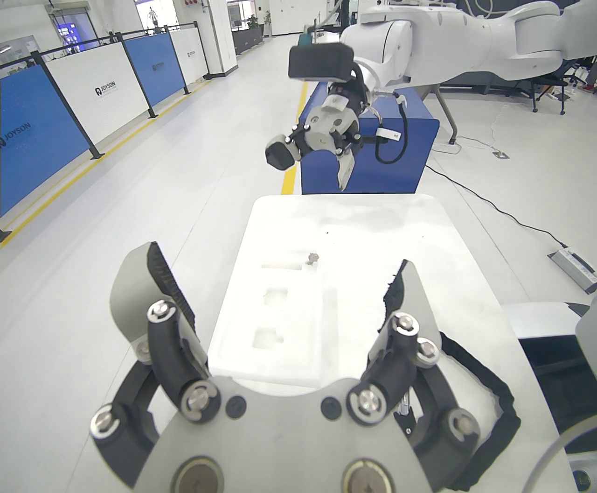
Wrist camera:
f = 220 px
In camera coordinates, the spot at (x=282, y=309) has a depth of 45.9 cm.
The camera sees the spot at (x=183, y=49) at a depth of 421.5 cm.
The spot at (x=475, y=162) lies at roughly 193.9 cm from the camera.
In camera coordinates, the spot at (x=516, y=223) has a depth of 141.0 cm.
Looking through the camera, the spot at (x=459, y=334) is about 41.5 cm away.
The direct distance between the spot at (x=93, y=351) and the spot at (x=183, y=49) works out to 562.9 cm.
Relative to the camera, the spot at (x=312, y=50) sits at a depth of 22.4 cm.
